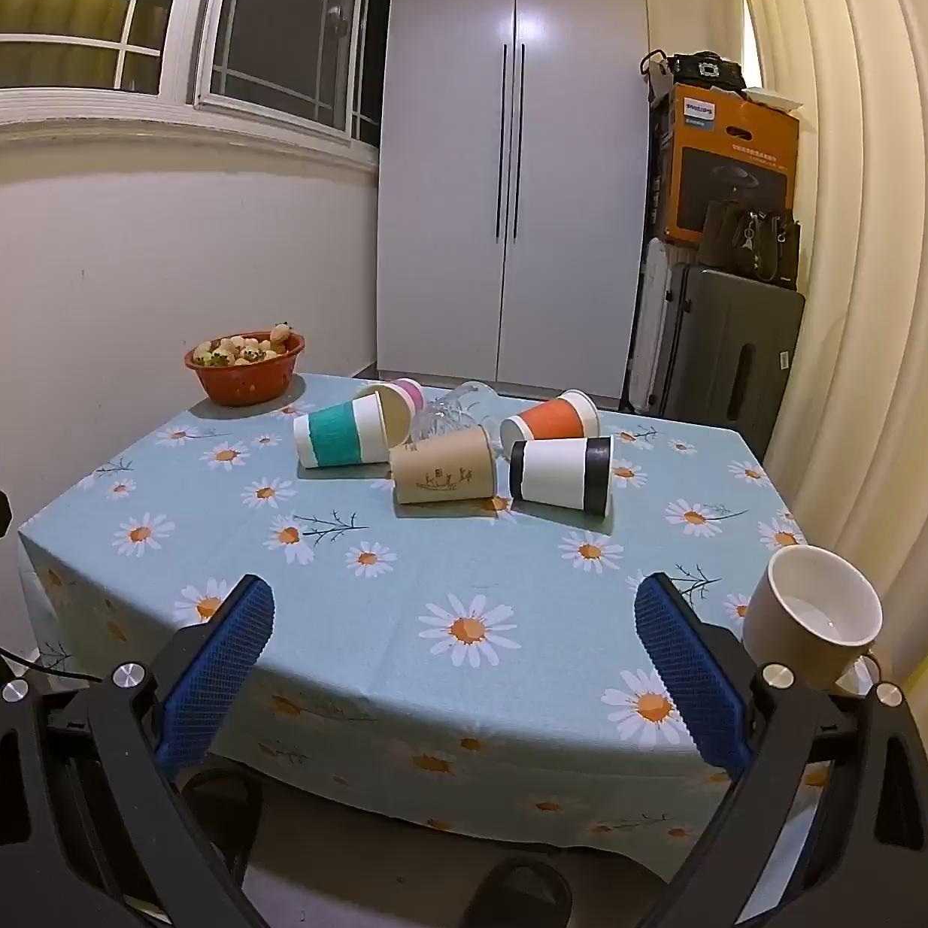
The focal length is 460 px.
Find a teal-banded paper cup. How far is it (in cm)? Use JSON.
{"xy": [337, 435], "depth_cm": 44.4}
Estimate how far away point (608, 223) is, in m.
1.438
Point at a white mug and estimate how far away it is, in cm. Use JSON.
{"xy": [814, 611], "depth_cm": 25.9}
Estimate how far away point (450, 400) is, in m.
0.475
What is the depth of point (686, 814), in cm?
23.6
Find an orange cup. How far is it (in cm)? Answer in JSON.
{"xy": [571, 414], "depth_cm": 47.5}
